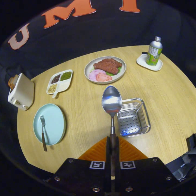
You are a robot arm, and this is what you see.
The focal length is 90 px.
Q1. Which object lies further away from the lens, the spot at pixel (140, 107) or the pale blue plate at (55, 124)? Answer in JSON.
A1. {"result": "pale blue plate at (55, 124)"}

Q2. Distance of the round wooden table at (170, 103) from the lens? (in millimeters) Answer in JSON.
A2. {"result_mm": 257}

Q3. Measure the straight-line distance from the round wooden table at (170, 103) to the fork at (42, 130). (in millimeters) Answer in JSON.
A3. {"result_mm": 565}

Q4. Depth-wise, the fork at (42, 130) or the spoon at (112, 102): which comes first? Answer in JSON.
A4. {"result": "spoon"}

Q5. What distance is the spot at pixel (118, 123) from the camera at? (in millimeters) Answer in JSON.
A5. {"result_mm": 274}

